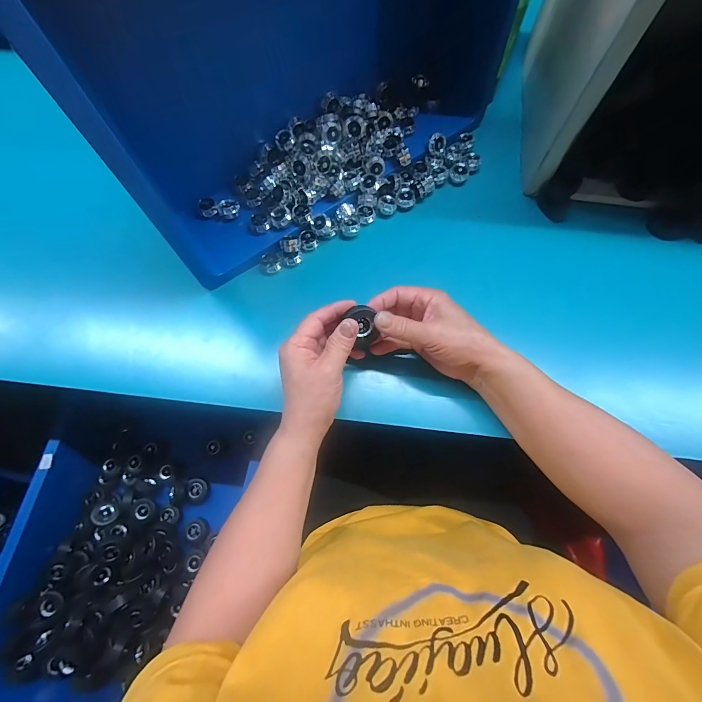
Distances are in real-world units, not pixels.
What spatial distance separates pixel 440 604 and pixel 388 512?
221 mm

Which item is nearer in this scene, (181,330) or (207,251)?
(207,251)

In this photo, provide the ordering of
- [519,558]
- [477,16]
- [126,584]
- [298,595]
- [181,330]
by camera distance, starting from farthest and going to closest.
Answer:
[181,330] → [126,584] → [477,16] → [519,558] → [298,595]

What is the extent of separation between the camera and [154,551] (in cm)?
51.0

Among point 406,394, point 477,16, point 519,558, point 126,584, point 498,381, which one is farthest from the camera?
point 126,584

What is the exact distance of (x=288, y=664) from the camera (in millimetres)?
200

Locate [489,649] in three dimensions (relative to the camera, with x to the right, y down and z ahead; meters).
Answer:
(0.077, 0.166, 0.195)

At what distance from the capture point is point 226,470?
58.0cm

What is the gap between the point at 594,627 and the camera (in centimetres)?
20.2

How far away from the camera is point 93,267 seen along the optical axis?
41.30 inches

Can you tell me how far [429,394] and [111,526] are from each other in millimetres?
512

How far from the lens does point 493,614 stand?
215 mm

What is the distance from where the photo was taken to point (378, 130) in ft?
1.549

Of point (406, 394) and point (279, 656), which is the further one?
point (406, 394)

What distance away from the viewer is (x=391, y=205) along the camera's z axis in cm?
44.8

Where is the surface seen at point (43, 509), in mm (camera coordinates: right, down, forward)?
(-428, 221, 489)

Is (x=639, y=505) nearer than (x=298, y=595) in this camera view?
No

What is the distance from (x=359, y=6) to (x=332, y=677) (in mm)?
611

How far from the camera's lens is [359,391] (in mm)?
374

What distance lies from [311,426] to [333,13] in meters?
0.460

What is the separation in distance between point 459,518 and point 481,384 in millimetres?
209

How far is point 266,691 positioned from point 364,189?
1.518 ft

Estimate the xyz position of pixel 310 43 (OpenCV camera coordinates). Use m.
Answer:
(-0.048, -0.362, 0.414)
